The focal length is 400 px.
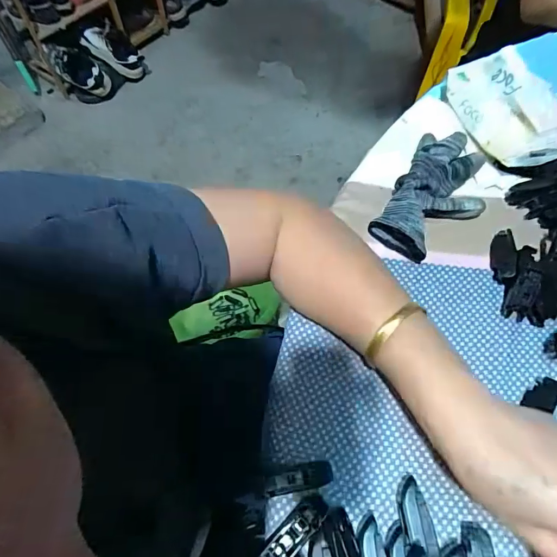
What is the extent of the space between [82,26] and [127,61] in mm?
210

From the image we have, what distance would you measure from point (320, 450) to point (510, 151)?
1.080 feet

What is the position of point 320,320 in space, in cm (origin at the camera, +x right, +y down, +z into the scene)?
(3.5, 3.5, 33.4)

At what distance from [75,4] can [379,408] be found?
6.673 feet

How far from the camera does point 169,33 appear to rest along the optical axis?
78.97 inches

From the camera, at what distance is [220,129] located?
5.703ft

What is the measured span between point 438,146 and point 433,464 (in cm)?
29.0

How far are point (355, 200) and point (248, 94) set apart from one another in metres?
1.469

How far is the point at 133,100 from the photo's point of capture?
1.827 metres

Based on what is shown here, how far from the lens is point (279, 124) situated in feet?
5.604

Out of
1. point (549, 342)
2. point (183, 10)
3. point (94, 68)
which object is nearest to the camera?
point (549, 342)

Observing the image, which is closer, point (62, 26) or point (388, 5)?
point (62, 26)

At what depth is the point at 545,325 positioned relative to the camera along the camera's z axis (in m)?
0.338

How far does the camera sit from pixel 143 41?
1937 mm

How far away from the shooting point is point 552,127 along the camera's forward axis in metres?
0.376

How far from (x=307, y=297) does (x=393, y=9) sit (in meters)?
2.510

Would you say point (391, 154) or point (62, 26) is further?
point (62, 26)

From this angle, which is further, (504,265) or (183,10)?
(183,10)

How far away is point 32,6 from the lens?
1.579 meters

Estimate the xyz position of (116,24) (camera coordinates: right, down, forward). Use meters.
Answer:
(-0.671, -1.054, 1.667)

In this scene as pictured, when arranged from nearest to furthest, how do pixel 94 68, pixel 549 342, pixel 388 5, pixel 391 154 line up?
1. pixel 549 342
2. pixel 391 154
3. pixel 94 68
4. pixel 388 5

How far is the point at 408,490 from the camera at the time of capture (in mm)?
279

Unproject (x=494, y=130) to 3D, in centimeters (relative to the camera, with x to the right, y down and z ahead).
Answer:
(21.6, -14.8, 40.1)
